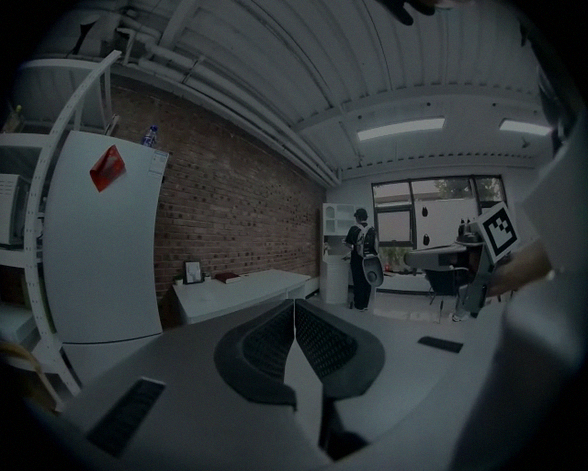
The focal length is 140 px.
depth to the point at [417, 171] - 2.5 meters
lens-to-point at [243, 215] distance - 1.5 meters
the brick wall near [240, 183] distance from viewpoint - 1.5 meters
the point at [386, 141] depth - 2.0 meters
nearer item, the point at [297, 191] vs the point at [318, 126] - the point at [318, 126]
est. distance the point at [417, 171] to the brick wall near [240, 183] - 3.8 meters
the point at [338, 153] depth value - 2.5 meters
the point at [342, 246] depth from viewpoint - 2.9 meters
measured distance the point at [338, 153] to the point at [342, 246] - 2.0 meters
